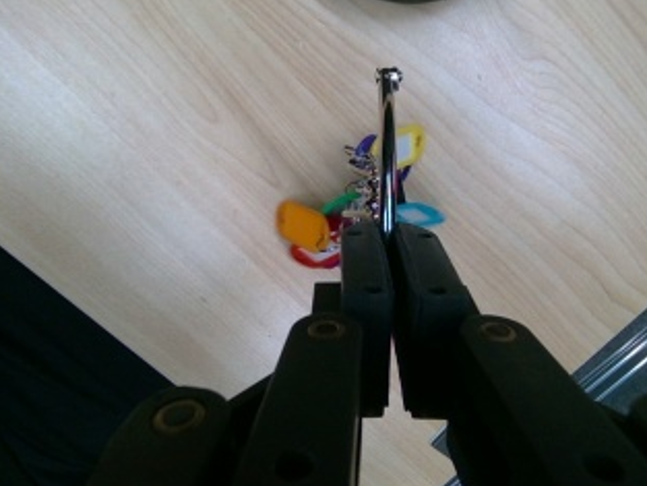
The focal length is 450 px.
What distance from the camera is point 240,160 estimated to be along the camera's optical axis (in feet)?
0.834

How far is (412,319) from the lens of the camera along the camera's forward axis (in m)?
0.078

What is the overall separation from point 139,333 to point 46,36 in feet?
0.551

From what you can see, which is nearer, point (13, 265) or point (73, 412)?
point (13, 265)

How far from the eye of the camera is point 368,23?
0.789 feet

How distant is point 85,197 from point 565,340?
12.20 inches

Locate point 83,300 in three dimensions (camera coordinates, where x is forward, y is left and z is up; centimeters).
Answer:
(26.9, 13.9, -3.4)

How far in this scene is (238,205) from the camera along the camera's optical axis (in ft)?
0.854

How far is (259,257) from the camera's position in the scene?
0.268m

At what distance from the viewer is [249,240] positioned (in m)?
0.265

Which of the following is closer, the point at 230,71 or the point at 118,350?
the point at 230,71

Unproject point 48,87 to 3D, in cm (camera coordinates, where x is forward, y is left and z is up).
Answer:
(24.2, 14.3, 8.1)

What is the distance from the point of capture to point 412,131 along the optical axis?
25.3cm

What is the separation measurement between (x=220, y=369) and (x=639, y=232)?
28.1 centimetres

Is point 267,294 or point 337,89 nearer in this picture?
point 337,89

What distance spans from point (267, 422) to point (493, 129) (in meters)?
0.245

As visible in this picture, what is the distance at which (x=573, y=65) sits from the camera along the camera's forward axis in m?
0.250

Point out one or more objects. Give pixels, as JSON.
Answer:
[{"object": "key ring", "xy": [387, 141]}]
